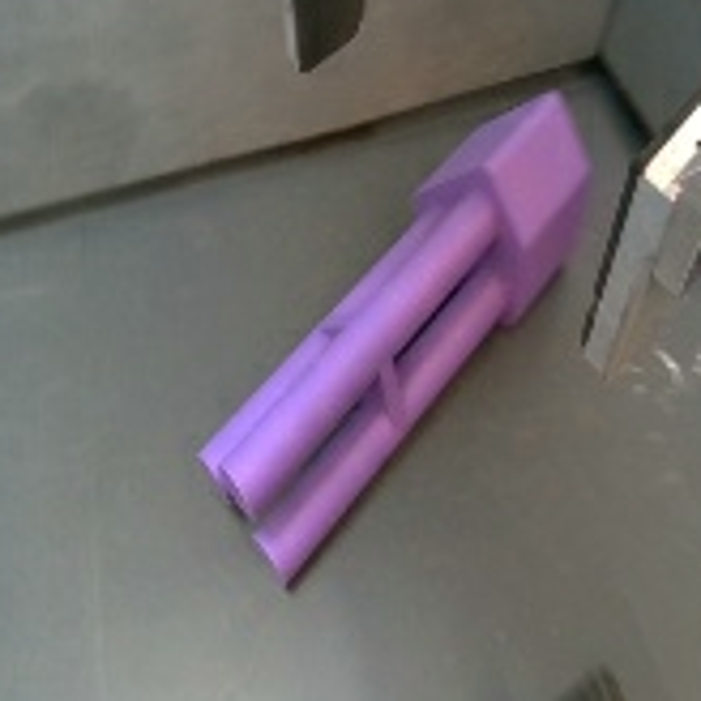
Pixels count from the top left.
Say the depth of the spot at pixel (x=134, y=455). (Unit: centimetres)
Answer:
approximately 24.2cm
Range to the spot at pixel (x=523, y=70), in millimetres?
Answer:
approximately 312mm
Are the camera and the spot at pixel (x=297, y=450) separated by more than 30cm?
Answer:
no
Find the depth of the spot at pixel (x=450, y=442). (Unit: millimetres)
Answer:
approximately 235mm
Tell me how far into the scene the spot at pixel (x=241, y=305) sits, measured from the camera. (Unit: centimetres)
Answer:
approximately 26.9cm
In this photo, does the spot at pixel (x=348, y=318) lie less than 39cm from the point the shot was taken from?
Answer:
yes
